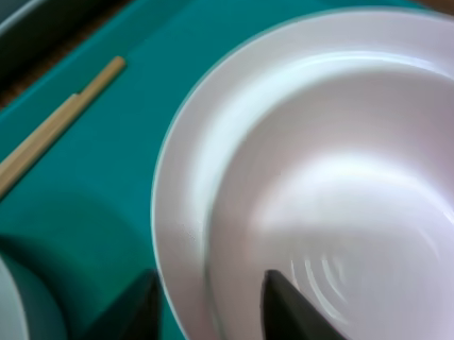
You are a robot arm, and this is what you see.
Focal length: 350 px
quick check: the plate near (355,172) left or right of the tool tip
=> right
5.1 in forward along the gripper axis — would that still leave it short of the plate? (yes/no)
=> no
how far do the fingers have to go forward to get to the teal tray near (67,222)
Roughly is fine.
=> 3 in
Should you shift left or right to be lined up with the teal tray?
=> left
